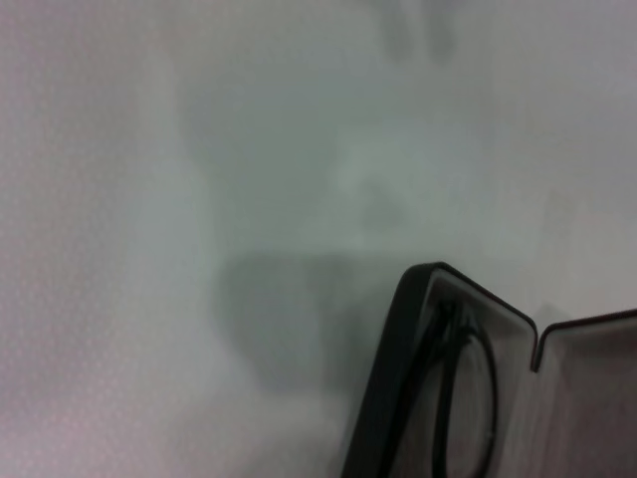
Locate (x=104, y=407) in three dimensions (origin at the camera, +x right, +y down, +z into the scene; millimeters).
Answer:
(-67, 51, 185)

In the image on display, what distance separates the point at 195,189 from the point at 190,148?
0.57 inches

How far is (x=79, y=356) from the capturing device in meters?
0.184

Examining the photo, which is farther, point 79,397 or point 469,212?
point 469,212

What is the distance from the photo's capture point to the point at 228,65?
0.728 ft

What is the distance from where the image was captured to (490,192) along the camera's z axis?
26.6cm

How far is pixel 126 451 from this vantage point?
186 mm

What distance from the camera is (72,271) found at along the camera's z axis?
188mm

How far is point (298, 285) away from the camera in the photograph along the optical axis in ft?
0.718

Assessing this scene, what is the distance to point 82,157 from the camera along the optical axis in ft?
0.637

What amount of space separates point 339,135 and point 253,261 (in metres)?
0.063

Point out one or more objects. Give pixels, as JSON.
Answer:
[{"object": "black glasses case", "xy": [398, 398]}]

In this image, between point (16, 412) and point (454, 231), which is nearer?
point (16, 412)

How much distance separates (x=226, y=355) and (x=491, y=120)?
0.522 feet

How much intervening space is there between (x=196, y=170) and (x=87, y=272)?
0.049 metres

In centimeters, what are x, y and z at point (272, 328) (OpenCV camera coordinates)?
(-1.9, 3.1, 21.2)

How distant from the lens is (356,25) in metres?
0.251
